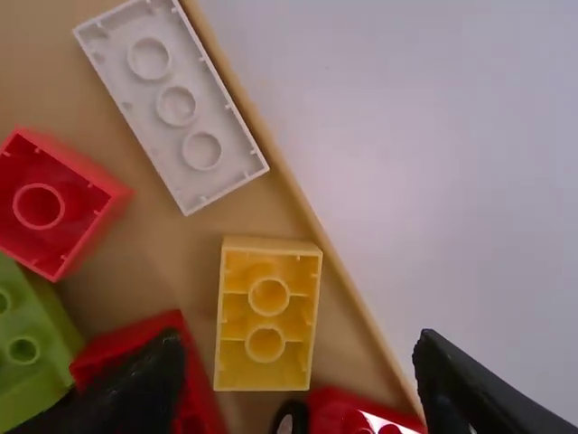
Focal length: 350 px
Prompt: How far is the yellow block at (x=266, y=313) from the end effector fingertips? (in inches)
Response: 0.8 inches

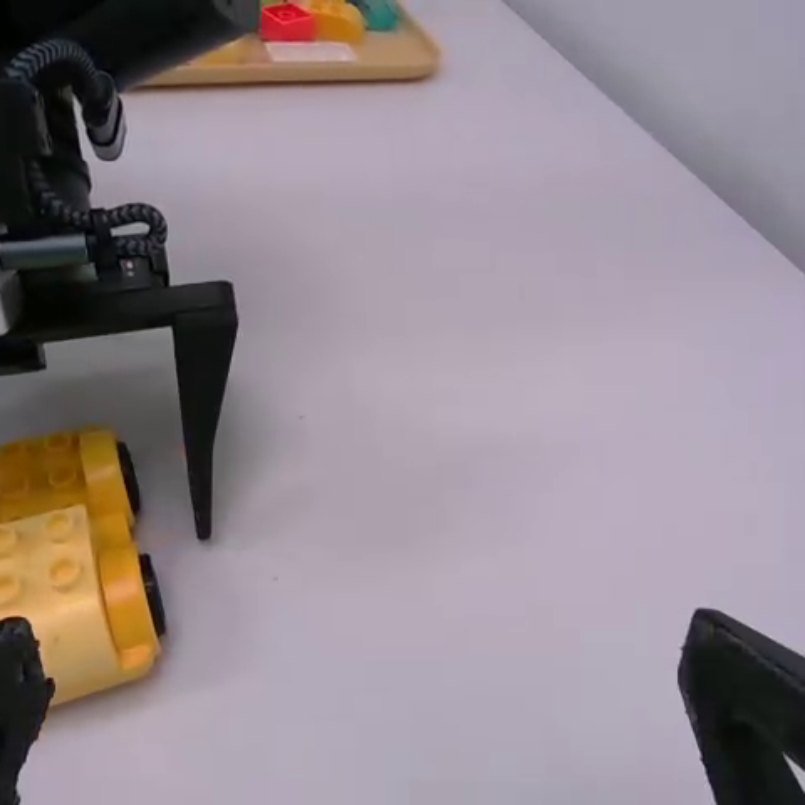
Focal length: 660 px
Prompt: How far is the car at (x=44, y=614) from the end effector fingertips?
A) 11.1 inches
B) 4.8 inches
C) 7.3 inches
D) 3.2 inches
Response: B) 4.8 inches

